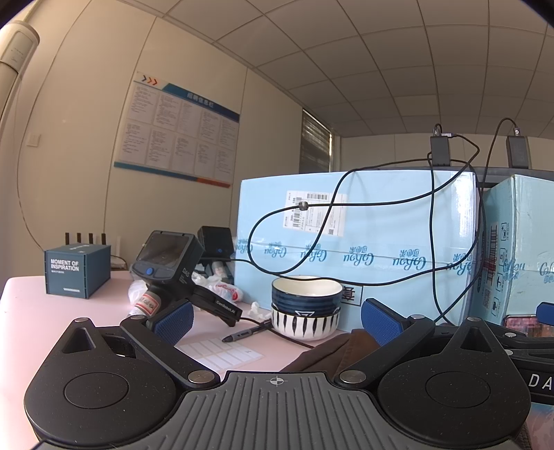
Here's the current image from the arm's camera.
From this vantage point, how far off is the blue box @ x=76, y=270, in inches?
15.4 inches or so.
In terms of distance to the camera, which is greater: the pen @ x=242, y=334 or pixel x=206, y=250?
Pixel x=206, y=250.
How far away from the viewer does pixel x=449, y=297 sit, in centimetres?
Pixel x=449, y=297 sits about 30.6 centimetres away.
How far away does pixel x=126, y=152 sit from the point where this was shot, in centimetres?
I'd estimate 148.0 centimetres.
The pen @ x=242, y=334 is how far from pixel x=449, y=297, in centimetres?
Close to 30.9 centimetres.
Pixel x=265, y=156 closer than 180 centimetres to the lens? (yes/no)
No.
